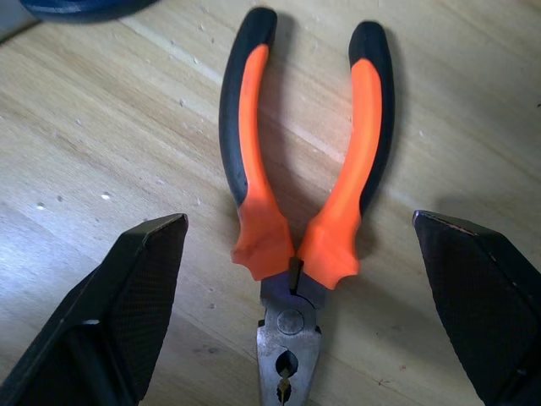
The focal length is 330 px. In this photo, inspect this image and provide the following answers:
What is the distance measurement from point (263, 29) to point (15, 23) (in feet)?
0.294

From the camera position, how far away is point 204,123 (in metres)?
0.122

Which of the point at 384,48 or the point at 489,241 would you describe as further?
the point at 384,48

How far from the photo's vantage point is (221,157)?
122 millimetres

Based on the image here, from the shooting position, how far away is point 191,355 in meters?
0.122

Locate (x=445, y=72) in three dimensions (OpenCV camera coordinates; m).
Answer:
(0.067, -0.048, 0.121)

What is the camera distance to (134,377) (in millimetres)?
66

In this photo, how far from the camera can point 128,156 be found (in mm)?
122

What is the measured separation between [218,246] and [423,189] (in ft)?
0.254

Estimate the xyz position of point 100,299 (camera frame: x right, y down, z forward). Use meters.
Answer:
(-0.030, 0.018, 0.060)

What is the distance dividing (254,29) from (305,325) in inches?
3.92

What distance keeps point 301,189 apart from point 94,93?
0.084 meters

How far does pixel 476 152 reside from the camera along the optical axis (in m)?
0.121

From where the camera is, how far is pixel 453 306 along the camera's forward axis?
81mm

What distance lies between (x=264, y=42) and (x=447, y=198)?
0.086 metres

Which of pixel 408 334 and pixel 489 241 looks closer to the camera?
pixel 489 241

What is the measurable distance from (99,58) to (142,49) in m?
0.016

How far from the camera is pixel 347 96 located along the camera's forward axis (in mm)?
123

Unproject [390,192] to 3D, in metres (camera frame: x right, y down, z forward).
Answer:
(0.046, -0.004, 0.121)

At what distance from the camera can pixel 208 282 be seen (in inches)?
4.78
